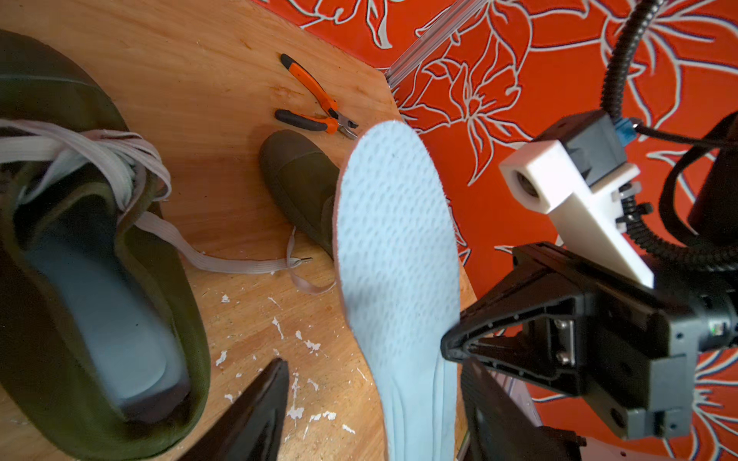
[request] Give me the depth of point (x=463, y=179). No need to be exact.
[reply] About 69cm.
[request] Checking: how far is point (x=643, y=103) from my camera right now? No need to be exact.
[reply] 47cm.
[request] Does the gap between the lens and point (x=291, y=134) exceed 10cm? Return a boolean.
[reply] True
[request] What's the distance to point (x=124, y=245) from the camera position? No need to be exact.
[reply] About 14cm.
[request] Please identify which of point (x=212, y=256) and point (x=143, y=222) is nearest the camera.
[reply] Should be point (x=143, y=222).
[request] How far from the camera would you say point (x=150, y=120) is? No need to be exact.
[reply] It's 24cm away.
